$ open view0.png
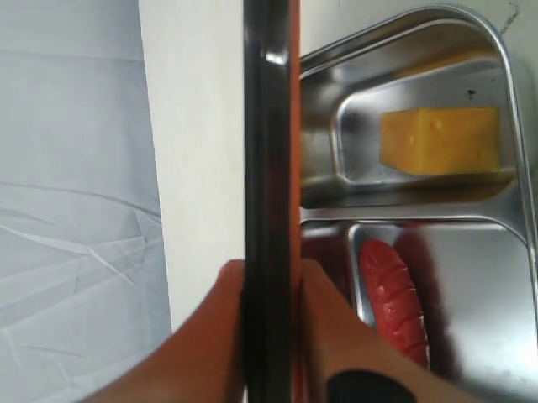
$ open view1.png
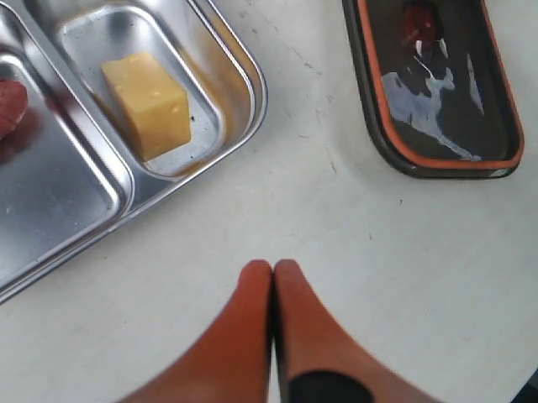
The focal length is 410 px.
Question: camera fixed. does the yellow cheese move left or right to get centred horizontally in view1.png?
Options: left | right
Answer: right

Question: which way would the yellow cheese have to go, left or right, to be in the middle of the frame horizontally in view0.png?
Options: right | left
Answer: left

